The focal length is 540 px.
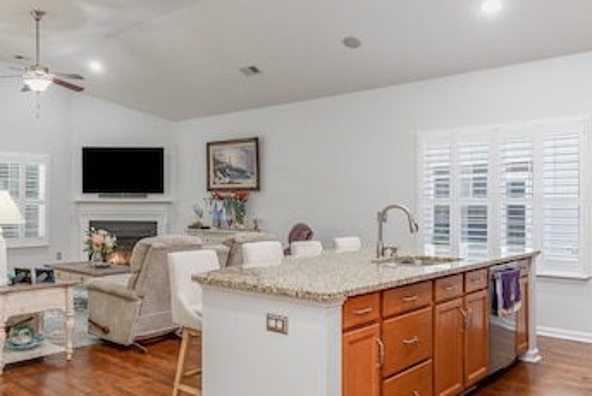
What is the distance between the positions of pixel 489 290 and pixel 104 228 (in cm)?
668

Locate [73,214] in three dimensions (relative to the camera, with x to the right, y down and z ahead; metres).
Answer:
(-3.85, 0.28, 8.78)

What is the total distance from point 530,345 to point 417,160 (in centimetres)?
245

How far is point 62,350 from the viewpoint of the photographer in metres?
4.39

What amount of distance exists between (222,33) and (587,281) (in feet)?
14.8

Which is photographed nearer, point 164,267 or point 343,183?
point 164,267

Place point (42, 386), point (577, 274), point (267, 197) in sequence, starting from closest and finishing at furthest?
1. point (42, 386)
2. point (577, 274)
3. point (267, 197)

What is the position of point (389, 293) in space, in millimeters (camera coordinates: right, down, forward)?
(455, 487, 2848)

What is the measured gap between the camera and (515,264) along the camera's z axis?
14.8 feet

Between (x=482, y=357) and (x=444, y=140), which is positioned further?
(x=444, y=140)

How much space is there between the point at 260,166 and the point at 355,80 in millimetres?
2065

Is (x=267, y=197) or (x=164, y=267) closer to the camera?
(x=164, y=267)

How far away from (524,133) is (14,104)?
709 cm

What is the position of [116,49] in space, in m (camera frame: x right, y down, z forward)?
(-2.44, -2.02, 7.02)

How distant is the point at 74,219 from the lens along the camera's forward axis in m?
8.80

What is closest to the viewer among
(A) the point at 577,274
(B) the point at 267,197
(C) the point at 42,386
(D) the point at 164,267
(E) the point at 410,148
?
(C) the point at 42,386

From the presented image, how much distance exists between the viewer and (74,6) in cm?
549

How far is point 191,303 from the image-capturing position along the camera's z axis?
339cm

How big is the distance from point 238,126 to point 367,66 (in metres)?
2.68

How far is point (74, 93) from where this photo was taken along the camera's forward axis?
8.82 metres

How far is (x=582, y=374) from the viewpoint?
4.59 meters

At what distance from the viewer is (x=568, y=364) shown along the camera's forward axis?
4.88 m

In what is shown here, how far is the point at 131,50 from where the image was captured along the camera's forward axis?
275 inches
